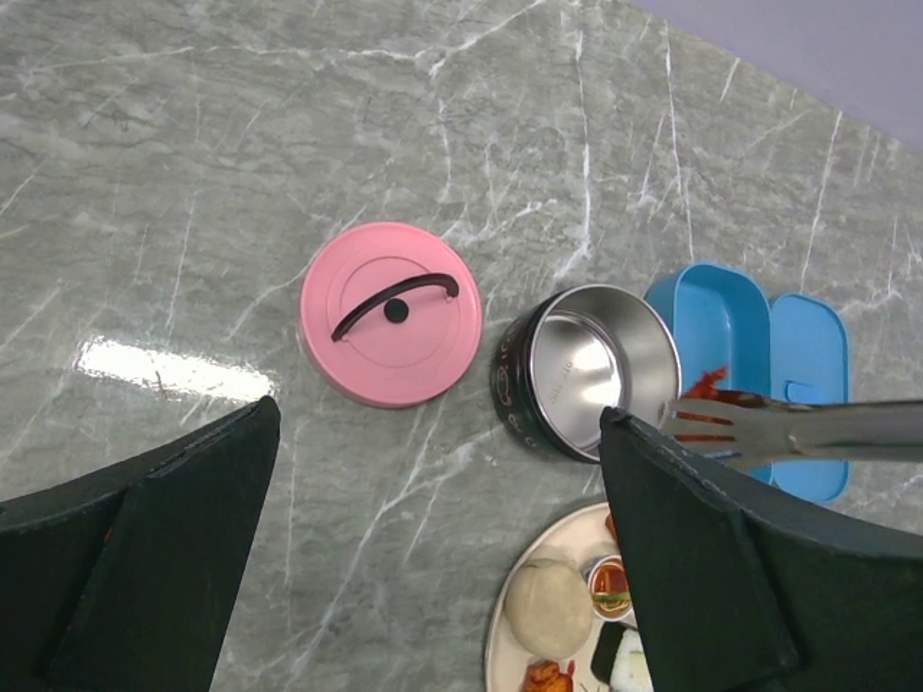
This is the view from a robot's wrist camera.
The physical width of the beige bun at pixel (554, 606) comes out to 5.7 cm.
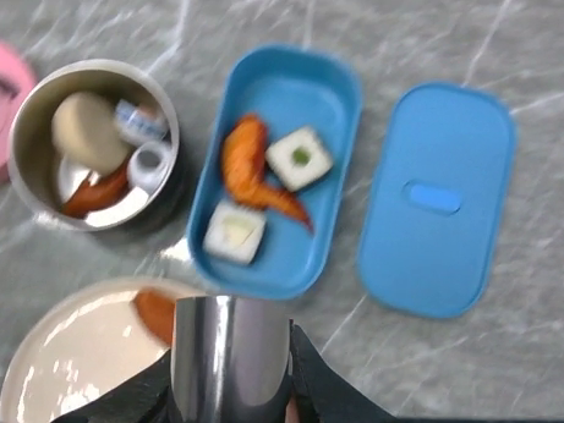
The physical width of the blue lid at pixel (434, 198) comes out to 10.2 cm.
